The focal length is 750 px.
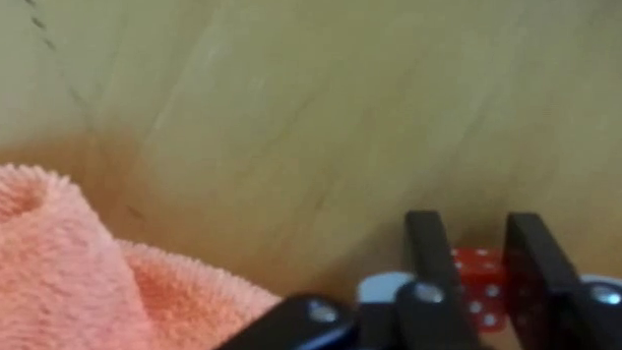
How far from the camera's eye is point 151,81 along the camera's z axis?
16.1 centimetres

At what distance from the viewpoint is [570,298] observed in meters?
0.125

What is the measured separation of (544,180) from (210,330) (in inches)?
3.26

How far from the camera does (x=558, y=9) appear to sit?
16.0 cm

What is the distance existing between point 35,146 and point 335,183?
6.6 centimetres

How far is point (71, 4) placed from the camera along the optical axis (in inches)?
6.13

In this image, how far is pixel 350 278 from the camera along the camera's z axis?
17.7cm

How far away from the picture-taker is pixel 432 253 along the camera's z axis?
14.5 cm

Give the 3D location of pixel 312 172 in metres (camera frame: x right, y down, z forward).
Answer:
(0.000, -0.001, 0.169)

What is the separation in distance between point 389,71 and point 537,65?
0.107 ft

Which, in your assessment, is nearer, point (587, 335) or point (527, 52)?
point (587, 335)

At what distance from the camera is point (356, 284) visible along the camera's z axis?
177 mm

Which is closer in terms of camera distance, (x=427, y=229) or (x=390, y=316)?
(x=390, y=316)

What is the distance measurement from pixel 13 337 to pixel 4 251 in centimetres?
1.6

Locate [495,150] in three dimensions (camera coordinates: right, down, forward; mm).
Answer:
(42, -6, 169)

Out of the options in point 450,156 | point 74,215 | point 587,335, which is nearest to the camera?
point 587,335

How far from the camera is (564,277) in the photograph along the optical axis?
5.24 inches

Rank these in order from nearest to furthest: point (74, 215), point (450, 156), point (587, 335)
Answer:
point (587, 335) < point (74, 215) < point (450, 156)

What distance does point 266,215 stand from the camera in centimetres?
17.1

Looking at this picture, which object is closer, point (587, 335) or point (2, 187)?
point (587, 335)

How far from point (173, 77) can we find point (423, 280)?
69mm

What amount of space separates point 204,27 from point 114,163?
0.119ft

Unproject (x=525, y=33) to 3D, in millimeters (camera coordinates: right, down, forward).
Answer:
(47, -31, 161)
